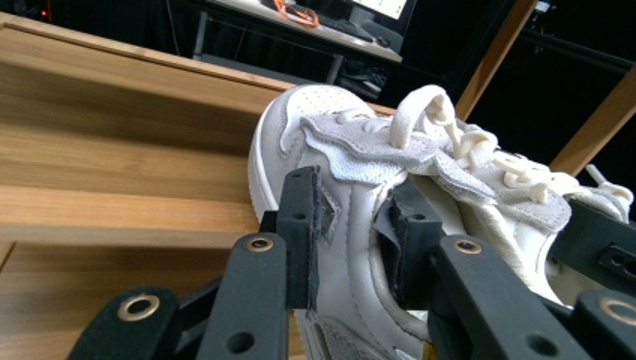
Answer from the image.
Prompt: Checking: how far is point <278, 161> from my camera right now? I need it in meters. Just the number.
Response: 0.138

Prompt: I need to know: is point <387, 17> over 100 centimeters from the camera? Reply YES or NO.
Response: YES

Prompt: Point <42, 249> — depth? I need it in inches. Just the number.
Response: 11.9

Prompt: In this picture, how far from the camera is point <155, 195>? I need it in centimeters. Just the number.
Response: 15.9

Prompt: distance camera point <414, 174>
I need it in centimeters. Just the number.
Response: 11.6

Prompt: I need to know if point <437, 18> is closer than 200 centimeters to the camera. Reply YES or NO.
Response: YES

